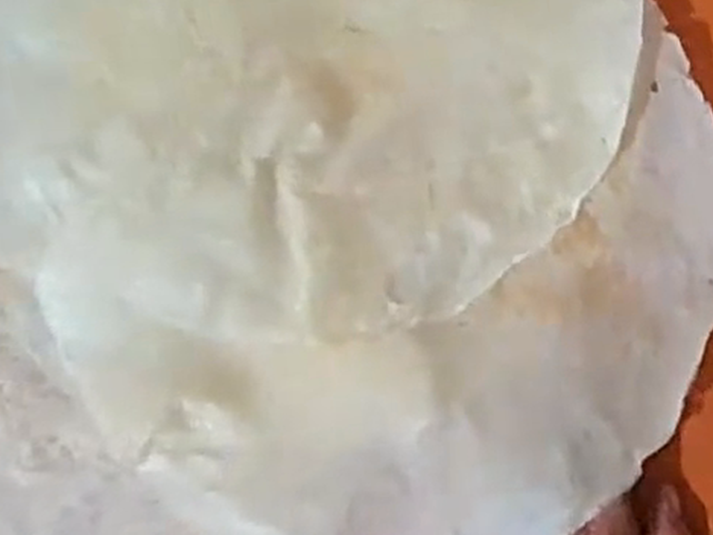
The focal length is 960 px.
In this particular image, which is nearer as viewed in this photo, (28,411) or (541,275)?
(541,275)

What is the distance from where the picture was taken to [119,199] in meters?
0.533

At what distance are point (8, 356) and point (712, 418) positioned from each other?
14.40 inches

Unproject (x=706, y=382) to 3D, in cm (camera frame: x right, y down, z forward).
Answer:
(17.3, 5.7, 46.2)

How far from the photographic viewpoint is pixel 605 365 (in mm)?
450

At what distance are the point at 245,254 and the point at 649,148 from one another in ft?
0.700

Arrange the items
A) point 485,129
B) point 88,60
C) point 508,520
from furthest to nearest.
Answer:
point 88,60 > point 485,129 > point 508,520

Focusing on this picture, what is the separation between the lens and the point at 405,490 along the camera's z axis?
486 mm

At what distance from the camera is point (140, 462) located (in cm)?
53.5

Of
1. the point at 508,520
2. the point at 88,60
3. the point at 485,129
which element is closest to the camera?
the point at 508,520

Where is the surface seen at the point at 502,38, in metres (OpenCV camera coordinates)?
(0.077, -0.121, 0.492)

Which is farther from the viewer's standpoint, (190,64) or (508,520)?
(190,64)

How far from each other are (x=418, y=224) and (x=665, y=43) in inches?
6.10

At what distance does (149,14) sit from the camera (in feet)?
1.758

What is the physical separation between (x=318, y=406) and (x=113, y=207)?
0.497ft

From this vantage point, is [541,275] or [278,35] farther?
[278,35]

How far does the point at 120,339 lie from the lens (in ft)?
1.739

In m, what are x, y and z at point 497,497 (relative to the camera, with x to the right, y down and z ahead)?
(0.067, 0.104, 0.452)

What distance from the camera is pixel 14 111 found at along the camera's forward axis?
0.552 m

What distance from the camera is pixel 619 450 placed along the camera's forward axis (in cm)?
43.1

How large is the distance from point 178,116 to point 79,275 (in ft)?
0.317

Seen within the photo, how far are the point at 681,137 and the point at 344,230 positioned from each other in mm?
177

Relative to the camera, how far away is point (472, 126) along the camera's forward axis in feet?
1.627
